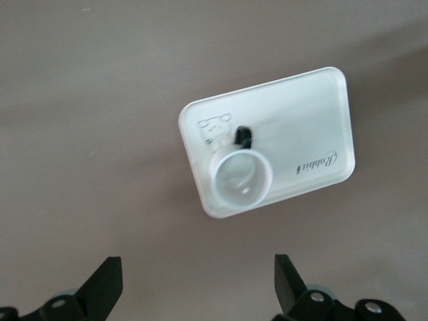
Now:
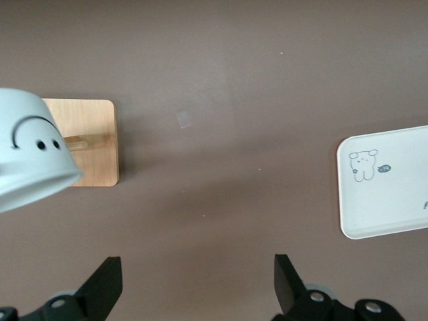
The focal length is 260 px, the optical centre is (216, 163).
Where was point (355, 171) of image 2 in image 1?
[208, 141]
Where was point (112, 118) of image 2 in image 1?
out of view
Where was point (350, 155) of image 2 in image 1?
[198, 124]
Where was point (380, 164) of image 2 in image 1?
[236, 130]
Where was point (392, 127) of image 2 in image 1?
[243, 85]
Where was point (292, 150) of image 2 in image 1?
[127, 126]
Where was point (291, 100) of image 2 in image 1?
[113, 67]
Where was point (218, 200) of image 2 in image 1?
[53, 194]
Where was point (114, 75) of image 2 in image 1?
out of view
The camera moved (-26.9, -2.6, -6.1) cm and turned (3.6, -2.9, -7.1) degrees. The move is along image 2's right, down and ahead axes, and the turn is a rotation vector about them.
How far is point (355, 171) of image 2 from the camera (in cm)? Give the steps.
Same point in image 1: (208, 141)
Lens distortion: small
With the camera's turn undone = (208, 141) rotated by (-3.6, 2.9, 7.1) degrees = (223, 157)
Shift in x = 223 - 355 = -132 px
Pixels from centre = 223 - 216 = 7 px
Depth = (focal length × move right - pixels from centre × move ahead) / shift = (260 × (-26.9) - 7 × (-6.1)) / (-132) = (-6994 - (-42.7)) / (-132) = -6951.3 / (-132) = 52.7 cm
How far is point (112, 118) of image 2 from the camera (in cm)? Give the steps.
Same point in image 1: out of view, so can't triangulate
Estimated depth ≈ 46.9 cm
